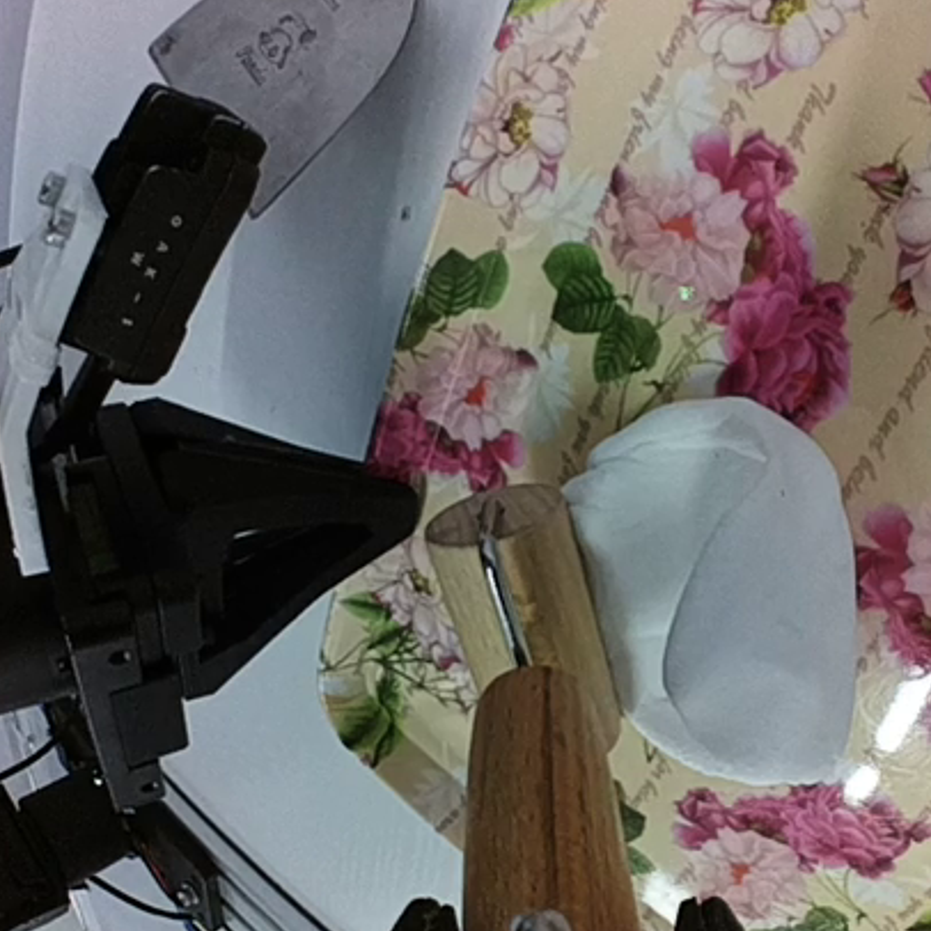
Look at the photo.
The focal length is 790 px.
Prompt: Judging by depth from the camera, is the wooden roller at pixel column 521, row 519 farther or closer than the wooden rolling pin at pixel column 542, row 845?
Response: Farther

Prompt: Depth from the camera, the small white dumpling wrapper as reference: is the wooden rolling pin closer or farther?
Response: Closer

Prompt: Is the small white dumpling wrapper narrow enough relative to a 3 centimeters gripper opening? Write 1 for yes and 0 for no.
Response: 0

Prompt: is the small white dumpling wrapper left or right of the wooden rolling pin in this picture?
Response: Right

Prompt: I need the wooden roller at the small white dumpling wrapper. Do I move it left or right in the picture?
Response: Right

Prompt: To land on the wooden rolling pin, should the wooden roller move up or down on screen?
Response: Down

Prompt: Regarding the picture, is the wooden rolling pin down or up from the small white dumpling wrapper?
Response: Down

